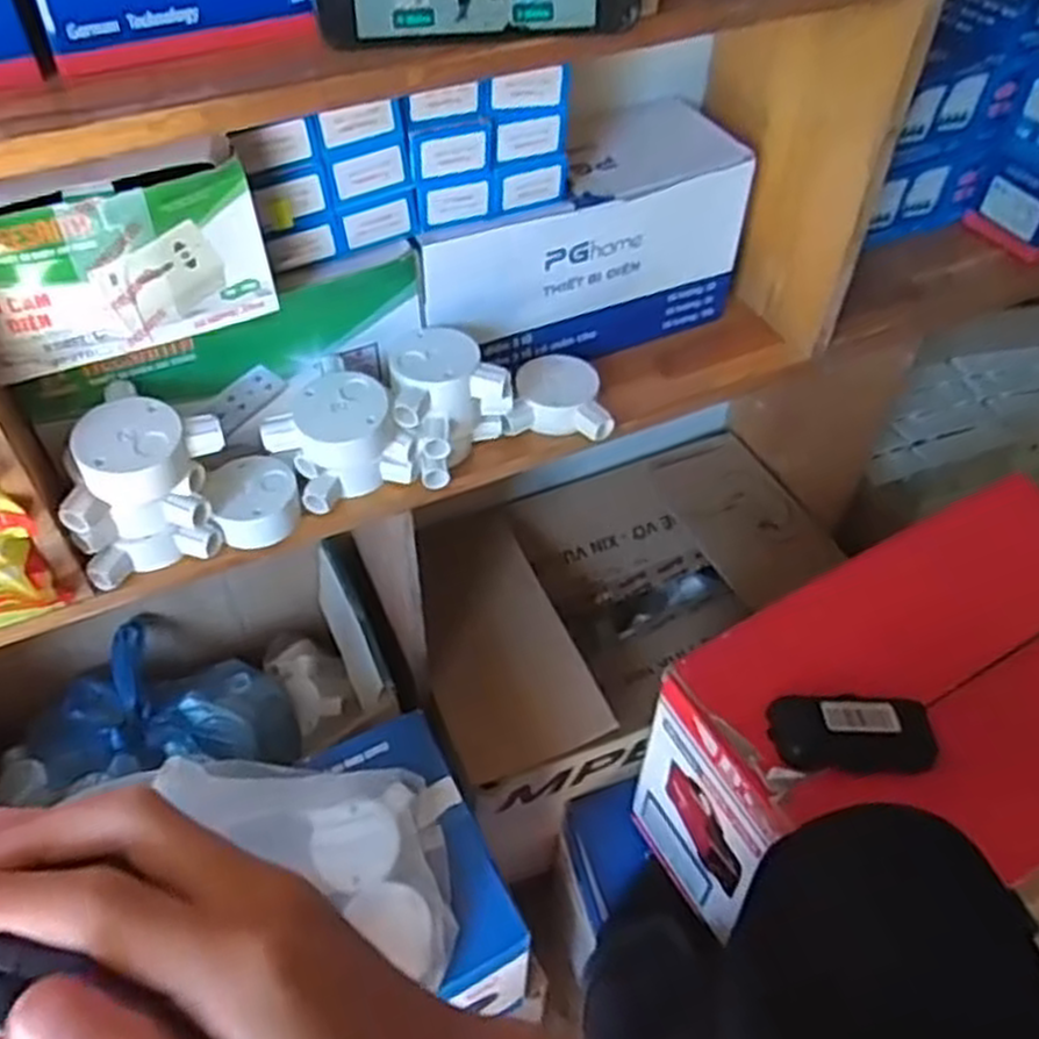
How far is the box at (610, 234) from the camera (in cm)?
72.2
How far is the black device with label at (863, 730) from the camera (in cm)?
60.1
